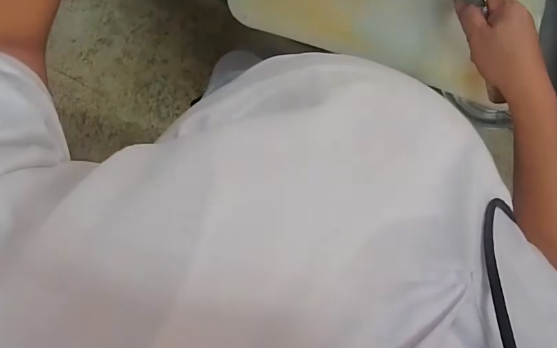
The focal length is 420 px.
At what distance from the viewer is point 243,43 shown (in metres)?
1.317

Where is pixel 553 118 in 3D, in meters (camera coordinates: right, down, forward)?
(0.259, -0.047, 0.329)

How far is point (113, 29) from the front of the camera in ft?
4.019

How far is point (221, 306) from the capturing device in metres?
0.149

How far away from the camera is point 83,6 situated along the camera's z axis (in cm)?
119.9

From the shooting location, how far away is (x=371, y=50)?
17.49 inches

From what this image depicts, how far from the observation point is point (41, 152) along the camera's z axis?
0.624 ft

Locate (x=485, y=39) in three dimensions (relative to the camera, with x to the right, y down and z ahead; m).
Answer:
(0.197, -0.124, 0.346)

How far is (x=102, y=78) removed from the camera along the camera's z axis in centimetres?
129.4

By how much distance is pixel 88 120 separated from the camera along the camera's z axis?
1349 mm

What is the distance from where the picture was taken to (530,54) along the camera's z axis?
327mm

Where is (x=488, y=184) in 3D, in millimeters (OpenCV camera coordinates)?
(144, 9, 262)
